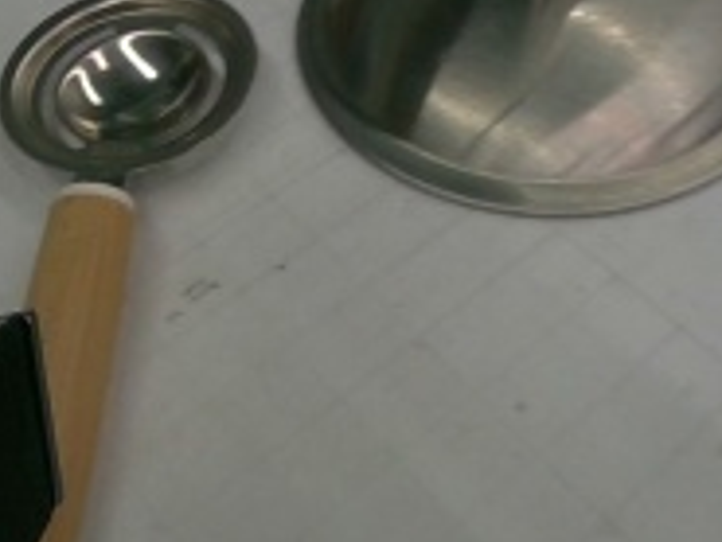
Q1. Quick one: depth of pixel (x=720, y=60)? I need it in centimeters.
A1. Roughly 23.9 cm from the viewpoint.

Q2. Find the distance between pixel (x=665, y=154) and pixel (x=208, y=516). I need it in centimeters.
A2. 14.6 cm

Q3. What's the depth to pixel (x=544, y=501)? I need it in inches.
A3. Looks like 7.0 in.

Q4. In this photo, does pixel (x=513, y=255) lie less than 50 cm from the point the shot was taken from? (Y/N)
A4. Y

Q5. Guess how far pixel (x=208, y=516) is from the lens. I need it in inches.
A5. The camera is 7.1 in from pixel (x=208, y=516).

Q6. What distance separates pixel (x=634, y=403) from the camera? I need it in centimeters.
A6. I'd estimate 18.8 cm.

